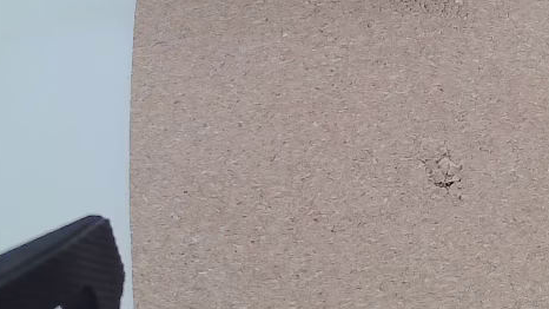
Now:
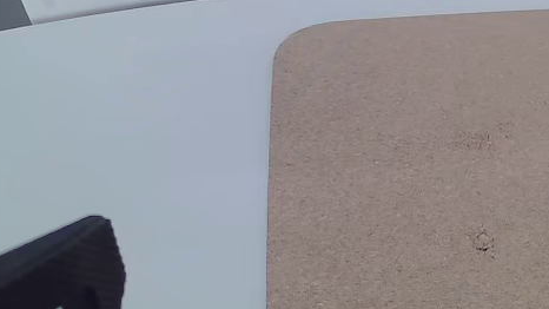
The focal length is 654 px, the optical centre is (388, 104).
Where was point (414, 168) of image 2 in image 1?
[341, 43]
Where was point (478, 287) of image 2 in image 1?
[436, 249]
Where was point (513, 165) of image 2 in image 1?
[494, 41]
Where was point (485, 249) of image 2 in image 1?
[449, 184]
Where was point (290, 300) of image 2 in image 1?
[162, 265]
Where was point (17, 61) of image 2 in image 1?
out of view
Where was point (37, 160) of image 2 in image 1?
out of view
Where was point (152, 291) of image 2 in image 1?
out of view
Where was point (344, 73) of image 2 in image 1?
out of view
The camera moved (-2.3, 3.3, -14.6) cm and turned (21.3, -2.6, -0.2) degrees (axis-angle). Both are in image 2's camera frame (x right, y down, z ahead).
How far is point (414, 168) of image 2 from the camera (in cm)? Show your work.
Match in image 1: (341, 43)
Lens distortion: small
Without the rotation = (341, 43) rotated by (-21.3, 2.6, 0.2) degrees = (370, 291)
Shift in y = 291 - 168 = 123 px
Pixels from centre = 291 - 104 = 187 px
Depth = (focal length * move down - pixels from centre * move ahead) / shift = (654 * 3.3 - 187 * (-14.6)) / 123 = (2158.2 - (-2730.2)) / 123 = 4888.4 / 123 = 39.7 cm
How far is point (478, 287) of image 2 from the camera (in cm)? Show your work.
Match in image 1: (436, 249)
Lens distortion: too large to triangulate
Estimated depth ≈ 33.9 cm
